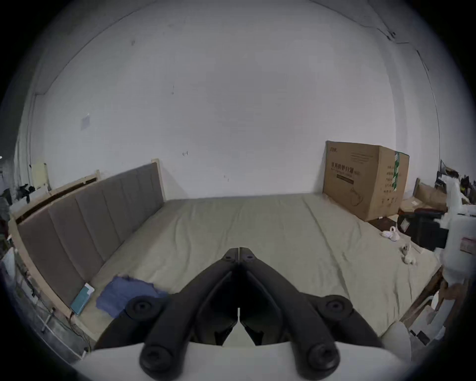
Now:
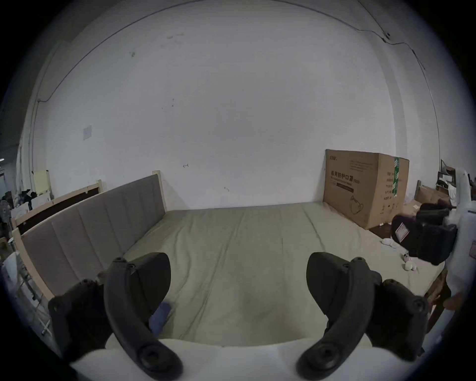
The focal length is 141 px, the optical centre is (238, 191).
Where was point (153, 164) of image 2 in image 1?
[152, 152]
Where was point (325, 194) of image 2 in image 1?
[325, 185]
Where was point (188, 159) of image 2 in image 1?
[188, 147]
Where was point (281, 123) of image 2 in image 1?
[282, 113]
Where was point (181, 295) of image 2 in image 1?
[181, 283]
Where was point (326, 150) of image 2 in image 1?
[327, 142]
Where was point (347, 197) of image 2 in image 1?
[347, 189]
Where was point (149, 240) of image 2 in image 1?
[148, 228]
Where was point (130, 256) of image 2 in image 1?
[128, 246]
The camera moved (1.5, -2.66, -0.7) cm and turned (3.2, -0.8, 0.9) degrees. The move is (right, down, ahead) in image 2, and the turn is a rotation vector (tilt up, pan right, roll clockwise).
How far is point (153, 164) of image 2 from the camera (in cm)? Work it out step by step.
In image 1: (152, 152)
Lens distortion: too large to triangulate
Depth by eye ≈ 110.0 cm
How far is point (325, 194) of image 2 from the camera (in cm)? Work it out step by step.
In image 1: (325, 185)
Lens distortion: too large to triangulate
Depth by eye ≈ 117.1 cm
